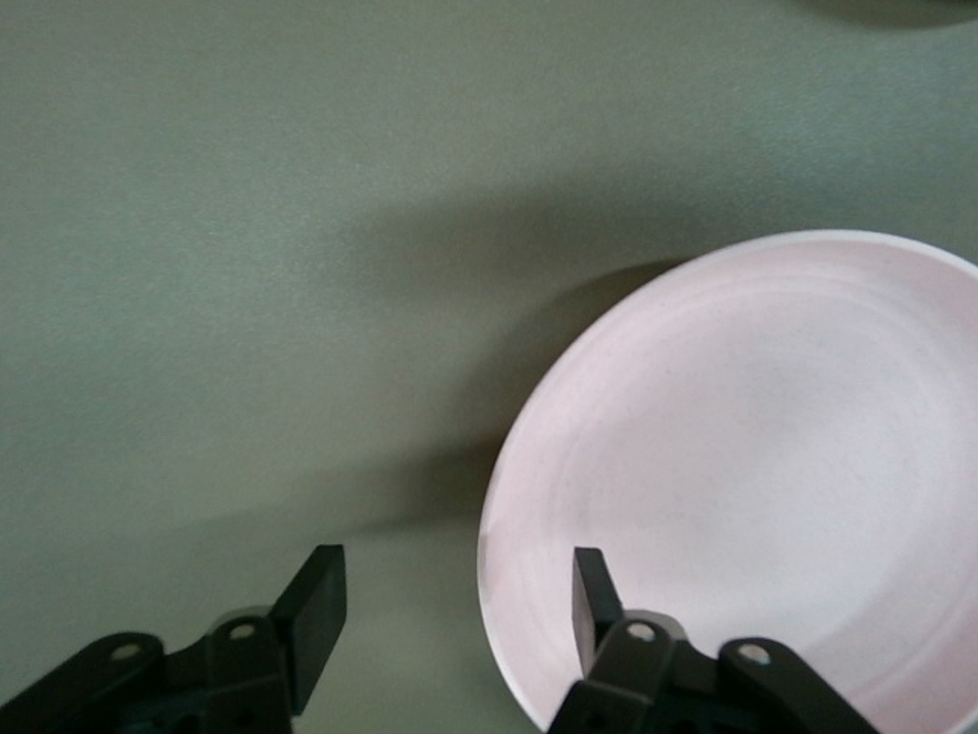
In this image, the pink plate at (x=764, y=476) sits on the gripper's right.
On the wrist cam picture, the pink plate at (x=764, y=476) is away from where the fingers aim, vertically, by 2.3 cm up.
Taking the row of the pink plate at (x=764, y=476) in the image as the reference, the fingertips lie below it.
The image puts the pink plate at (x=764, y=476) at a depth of 20.6 cm.
